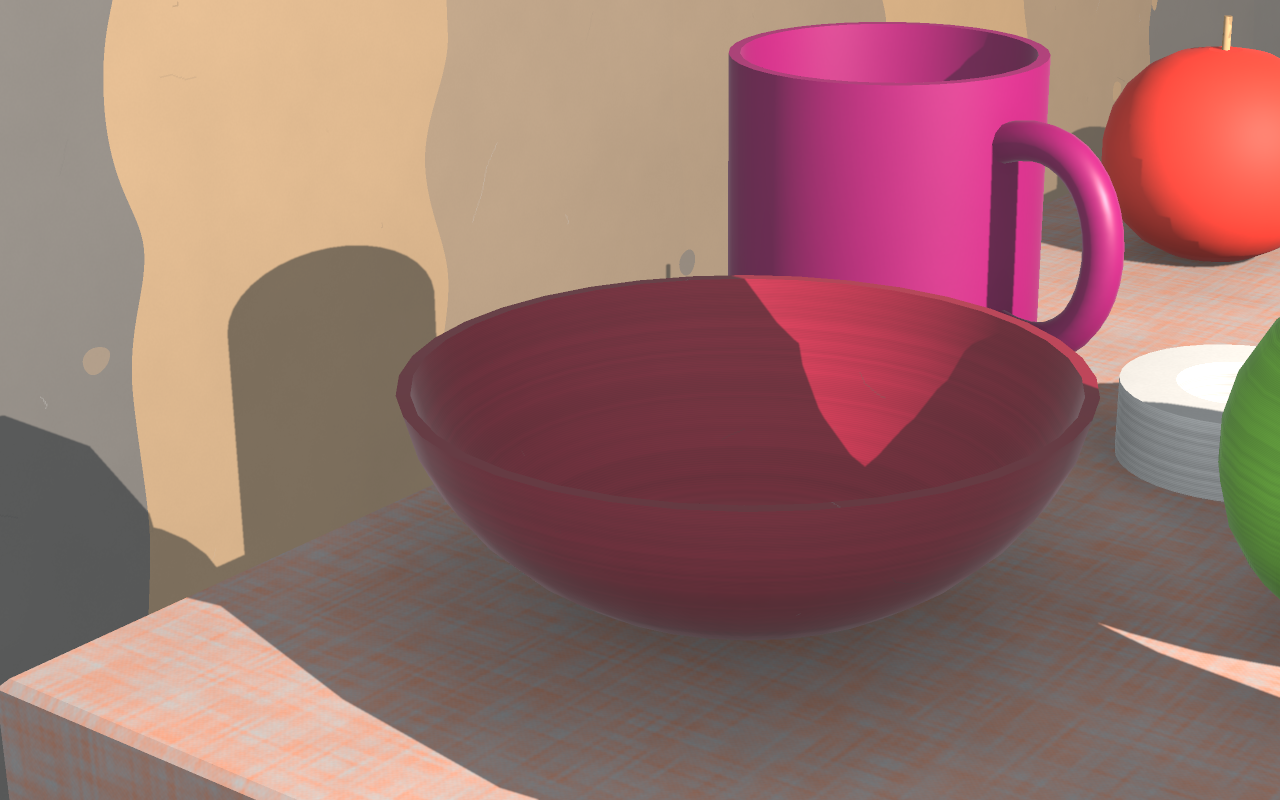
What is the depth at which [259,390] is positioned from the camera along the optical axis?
0.816 metres

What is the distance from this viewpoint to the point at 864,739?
41.8 centimetres

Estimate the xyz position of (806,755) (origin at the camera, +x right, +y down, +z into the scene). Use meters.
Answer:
(0.030, 0.065, 0.412)

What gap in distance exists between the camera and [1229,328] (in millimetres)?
641

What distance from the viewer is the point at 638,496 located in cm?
51.6

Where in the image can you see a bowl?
[747,435]

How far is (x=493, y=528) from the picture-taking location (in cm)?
43.5

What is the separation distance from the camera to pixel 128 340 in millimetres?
761

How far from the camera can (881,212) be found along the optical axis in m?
0.555

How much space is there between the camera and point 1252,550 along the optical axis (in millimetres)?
439

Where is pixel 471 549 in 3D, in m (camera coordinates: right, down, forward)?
(-0.037, 0.033, 0.502)

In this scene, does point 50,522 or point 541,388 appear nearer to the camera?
point 541,388

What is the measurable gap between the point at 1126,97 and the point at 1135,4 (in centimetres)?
67.8

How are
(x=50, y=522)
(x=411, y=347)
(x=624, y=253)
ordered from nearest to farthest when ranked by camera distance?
(x=50, y=522), (x=411, y=347), (x=624, y=253)

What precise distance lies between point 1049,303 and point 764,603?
0.270 meters

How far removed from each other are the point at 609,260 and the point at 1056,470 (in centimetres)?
54.8

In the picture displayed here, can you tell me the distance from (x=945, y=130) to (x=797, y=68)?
0.256ft

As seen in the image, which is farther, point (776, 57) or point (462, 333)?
point (776, 57)
